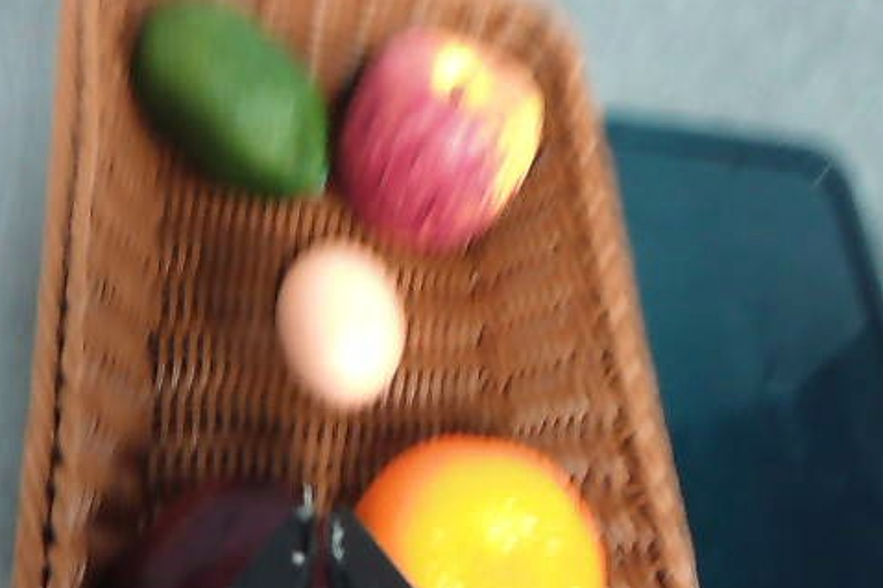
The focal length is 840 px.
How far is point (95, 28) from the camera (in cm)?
27.7
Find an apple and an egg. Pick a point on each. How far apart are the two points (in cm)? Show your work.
Apple: pixel (440, 137), depth ≈ 28.2 cm
Egg: pixel (342, 322), depth ≈ 28.1 cm
Difference in the image plane ≈ 7.0 cm
Depth difference = 28.2 - 28.1 = 0.1 cm
Distance = √(difference in the image plane² + depth difference²) = √(7.0² + 0.1²) = 7.0 cm
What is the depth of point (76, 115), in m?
0.267
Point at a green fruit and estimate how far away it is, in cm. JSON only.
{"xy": [228, 93], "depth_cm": 28.7}
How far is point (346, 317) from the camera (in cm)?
28.1
